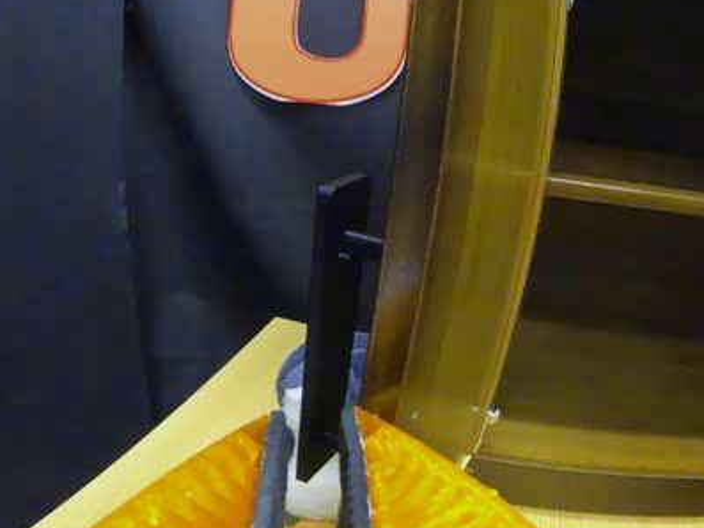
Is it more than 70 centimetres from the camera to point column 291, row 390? Nope.
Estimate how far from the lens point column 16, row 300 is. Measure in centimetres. 62.2
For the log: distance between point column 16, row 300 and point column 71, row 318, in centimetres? 9.5
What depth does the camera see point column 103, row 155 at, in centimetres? 68.2
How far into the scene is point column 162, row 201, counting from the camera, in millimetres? 810
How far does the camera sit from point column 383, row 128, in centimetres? 74.0
